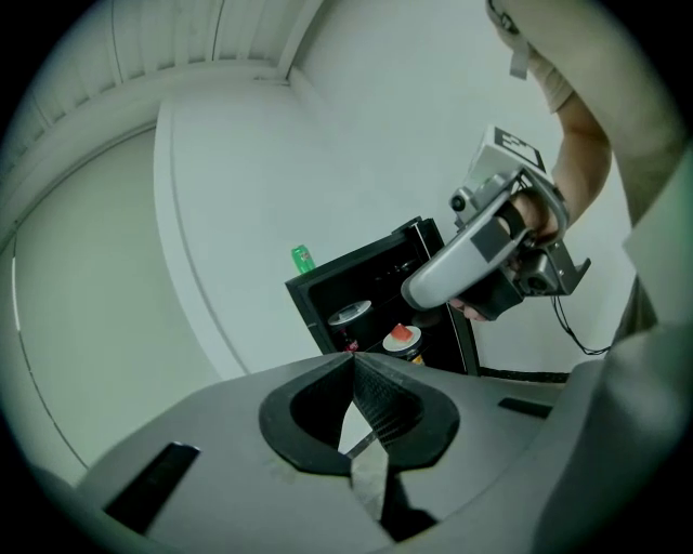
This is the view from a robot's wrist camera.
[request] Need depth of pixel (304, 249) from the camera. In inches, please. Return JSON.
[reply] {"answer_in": 23.0}
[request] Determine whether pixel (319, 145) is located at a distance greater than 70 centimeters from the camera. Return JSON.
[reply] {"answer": true}
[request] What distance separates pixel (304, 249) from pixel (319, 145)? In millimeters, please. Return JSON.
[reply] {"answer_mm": 785}
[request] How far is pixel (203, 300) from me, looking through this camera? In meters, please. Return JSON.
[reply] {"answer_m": 0.484}
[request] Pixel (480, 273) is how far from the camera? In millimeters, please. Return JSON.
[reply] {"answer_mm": 84}
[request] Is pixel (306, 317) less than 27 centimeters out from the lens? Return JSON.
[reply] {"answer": false}
